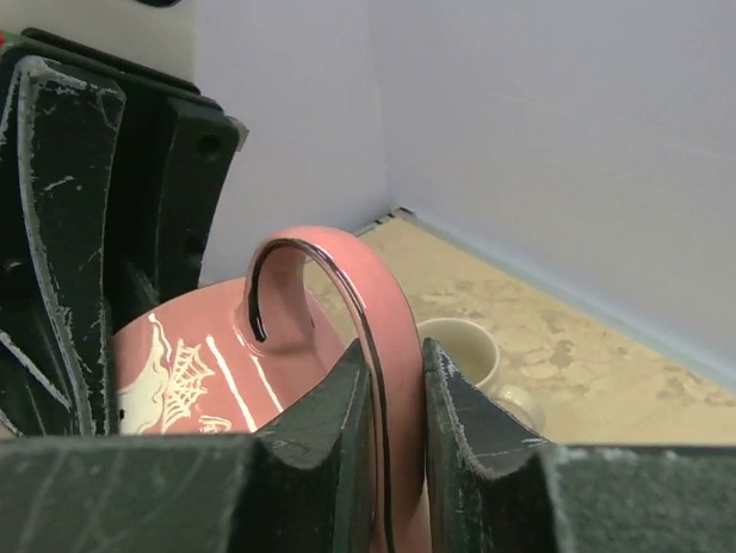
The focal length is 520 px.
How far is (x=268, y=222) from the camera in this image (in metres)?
0.823

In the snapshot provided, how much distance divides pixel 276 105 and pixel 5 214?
0.644 m

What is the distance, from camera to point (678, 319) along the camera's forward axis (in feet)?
1.903

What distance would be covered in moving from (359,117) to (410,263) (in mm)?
255

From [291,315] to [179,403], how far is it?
40 mm

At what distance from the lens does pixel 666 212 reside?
535 millimetres

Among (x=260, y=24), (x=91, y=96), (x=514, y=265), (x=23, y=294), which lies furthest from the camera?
(x=514, y=265)

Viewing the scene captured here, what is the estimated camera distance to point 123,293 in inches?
6.20

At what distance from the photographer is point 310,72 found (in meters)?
0.762

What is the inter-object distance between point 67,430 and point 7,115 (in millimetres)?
84

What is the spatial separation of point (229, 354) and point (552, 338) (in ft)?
1.791

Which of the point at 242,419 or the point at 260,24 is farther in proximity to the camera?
the point at 260,24

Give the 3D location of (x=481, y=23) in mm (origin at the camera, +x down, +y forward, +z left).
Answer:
(-307, 623, -138)

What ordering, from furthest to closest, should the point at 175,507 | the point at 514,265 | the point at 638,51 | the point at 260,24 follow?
the point at 514,265, the point at 260,24, the point at 638,51, the point at 175,507

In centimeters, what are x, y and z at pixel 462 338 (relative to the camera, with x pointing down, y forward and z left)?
(5.7, 47.2, -8.7)

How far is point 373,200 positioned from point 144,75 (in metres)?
0.788

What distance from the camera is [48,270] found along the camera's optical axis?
137mm

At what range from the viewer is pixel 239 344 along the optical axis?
15.6 cm

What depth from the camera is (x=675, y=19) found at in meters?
0.447

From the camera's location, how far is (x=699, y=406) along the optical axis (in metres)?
0.516

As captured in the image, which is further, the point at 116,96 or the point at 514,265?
the point at 514,265

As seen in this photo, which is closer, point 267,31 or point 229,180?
point 267,31

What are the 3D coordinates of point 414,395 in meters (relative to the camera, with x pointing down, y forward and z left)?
(0.029, 0.124, -0.011)
